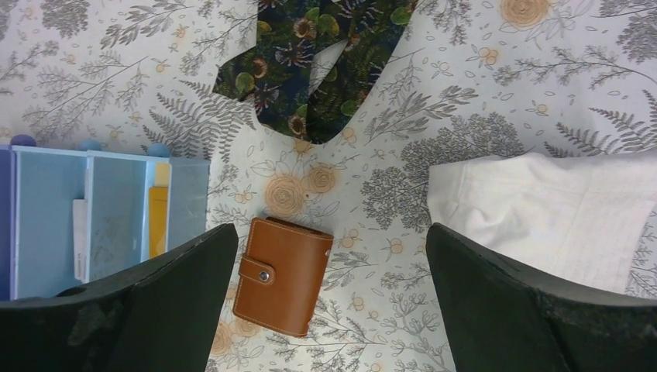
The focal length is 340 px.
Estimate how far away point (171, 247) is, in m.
0.286
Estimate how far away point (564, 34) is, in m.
0.290
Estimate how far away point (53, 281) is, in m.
0.336
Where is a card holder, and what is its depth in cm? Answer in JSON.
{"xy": [283, 275], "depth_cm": 31.9}
